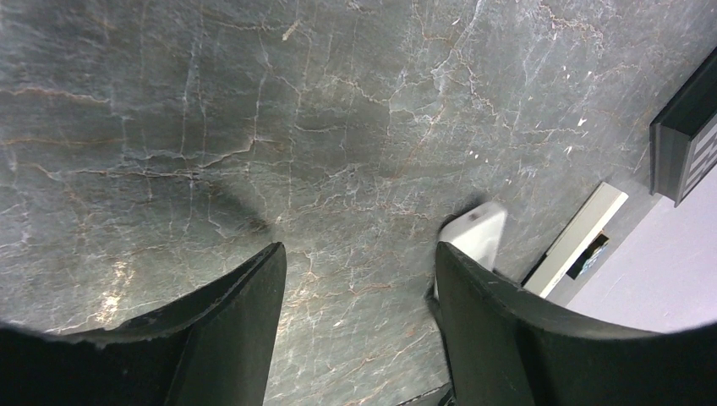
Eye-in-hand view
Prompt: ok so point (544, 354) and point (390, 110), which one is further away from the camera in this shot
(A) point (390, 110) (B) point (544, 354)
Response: (A) point (390, 110)

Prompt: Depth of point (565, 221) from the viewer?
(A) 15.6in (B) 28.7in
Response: (A) 15.6in

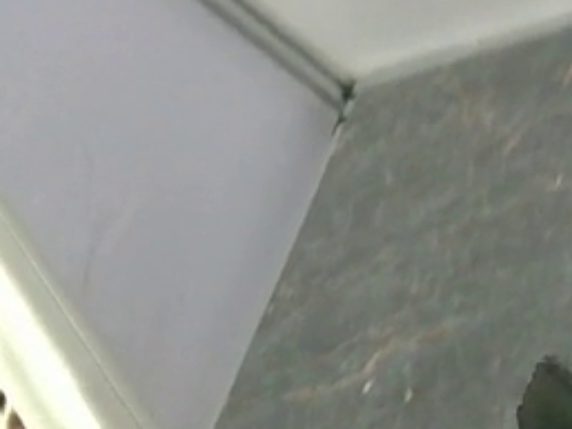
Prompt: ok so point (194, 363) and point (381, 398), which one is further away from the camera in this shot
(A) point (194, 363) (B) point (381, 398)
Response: (A) point (194, 363)

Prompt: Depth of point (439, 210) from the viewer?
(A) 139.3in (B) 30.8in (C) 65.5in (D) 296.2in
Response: (B) 30.8in

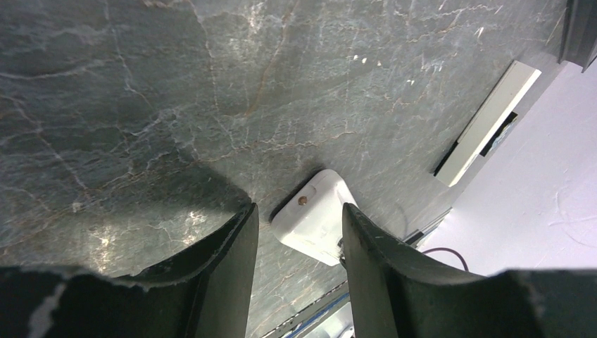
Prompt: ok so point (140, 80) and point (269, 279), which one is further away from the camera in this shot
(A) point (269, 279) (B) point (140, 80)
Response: (A) point (269, 279)

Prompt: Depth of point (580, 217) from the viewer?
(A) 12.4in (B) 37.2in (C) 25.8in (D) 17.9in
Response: (C) 25.8in

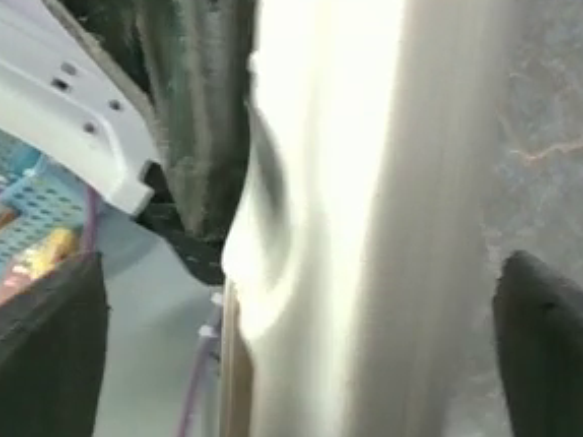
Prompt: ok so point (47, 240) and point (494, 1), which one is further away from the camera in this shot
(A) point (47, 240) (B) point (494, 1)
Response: (A) point (47, 240)

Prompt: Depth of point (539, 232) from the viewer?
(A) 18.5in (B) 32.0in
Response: (A) 18.5in

